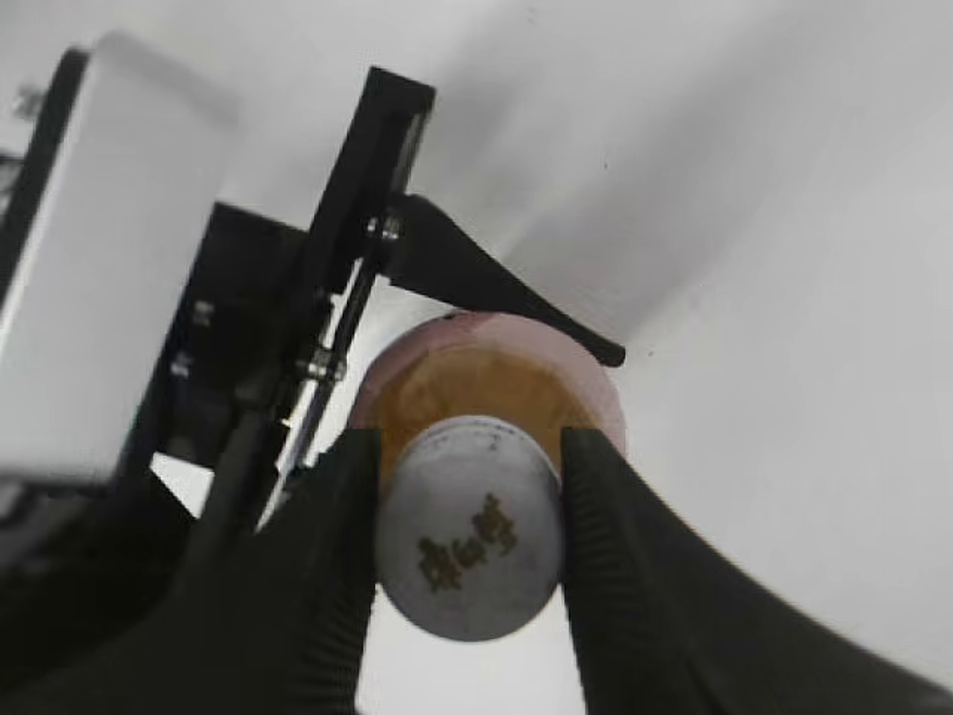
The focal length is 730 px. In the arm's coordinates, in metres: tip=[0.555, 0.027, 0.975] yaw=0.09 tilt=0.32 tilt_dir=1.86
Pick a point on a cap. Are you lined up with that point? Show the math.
Cap: pixel (469, 528)
Going straight down, the gripper lands at: (472, 483)
Gap right in the picture ≈ 0.000 m
Gap up in the picture ≈ 0.001 m
Picture right, in the arm's axes = (cos(yaw), sin(yaw)) = (cos(0.09), sin(0.09)) = (0.996, 0.090)
Picture up, in the arm's axes = (-sin(yaw), cos(yaw)) = (-0.090, 0.996)
Move = gap right × picture right + gap up × picture up = 0.000 × (0.996, 0.090) + 0.001 × (-0.090, 0.996) = (0.000, 0.001) m
Goal = tip + move = (0.555, 0.027) + (0.000, 0.001) = (0.555, 0.028) m
Length of the move = √(0.000² + 0.001²) = 0.001 m
Lined up (within 0.02 m)? 0.001 < 0.02, so yes
